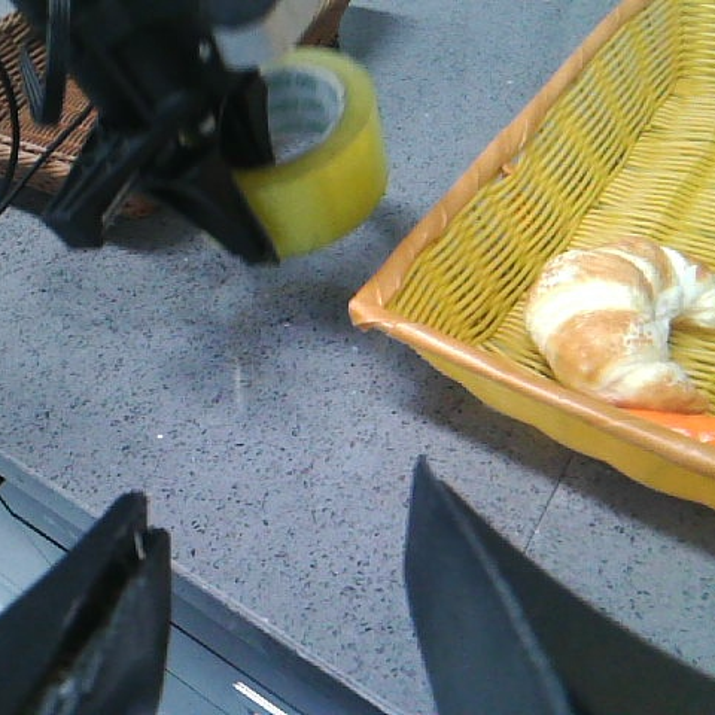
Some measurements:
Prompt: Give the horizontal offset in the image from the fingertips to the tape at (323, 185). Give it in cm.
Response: 2.1 centimeters right

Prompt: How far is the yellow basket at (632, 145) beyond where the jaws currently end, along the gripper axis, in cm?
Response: Roughly 38.4 centimeters

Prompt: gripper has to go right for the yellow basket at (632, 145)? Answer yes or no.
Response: Yes

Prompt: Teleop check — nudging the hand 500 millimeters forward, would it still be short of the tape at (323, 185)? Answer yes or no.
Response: No

